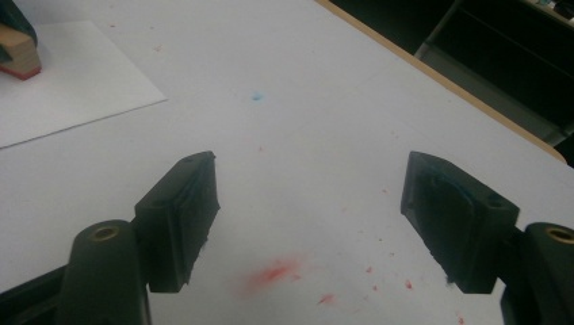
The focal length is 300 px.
**Need the camera-distance difference: the block seen at <19, 53> minus the point at <152, 260>. Reply in plain English.**
The distance from the camera to the block seen at <19, 53> exceeds that to the point at <152, 260> by 10.5 cm.

**Estimate the real-world distance between the paper seen at <75, 87> and the point at <372, 280>. Reply in plain English.**
The Euclidean distance from the paper seen at <75, 87> to the point at <372, 280> measures 22.9 cm.

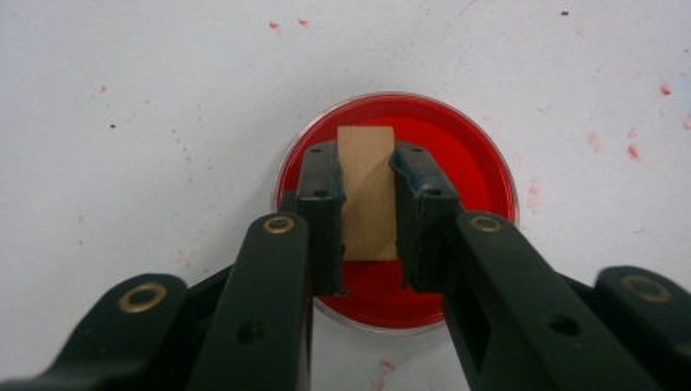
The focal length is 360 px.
**Need the camera-distance difference: the point at <527, 157> minus the point at <385, 194>. Reply in plain English.**
The distance from the camera to the point at <527, 157> exceeds that to the point at <385, 194> by 2.8 cm.

**Estimate the real-world distance between the small wooden block seen at <367, 191> and the point at <214, 282>. Reply in plain English.**
The Euclidean distance from the small wooden block seen at <367, 191> to the point at <214, 282> measures 4.9 cm.

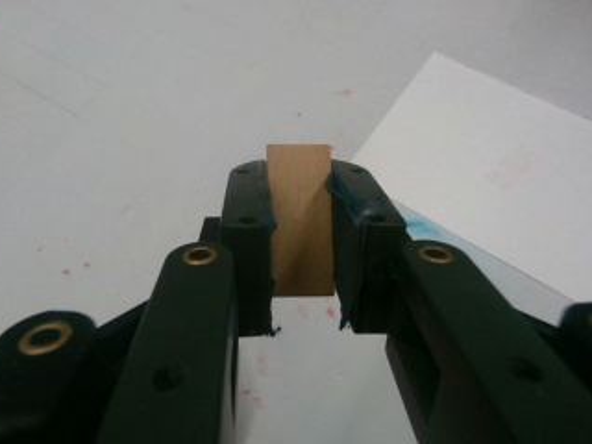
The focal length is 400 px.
**Estimate the real-world distance between the point at <483, 309> and the small wooden block seen at <300, 217>. Reply in plain English.**
The Euclidean distance from the point at <483, 309> to the small wooden block seen at <300, 217> measures 5.0 cm.

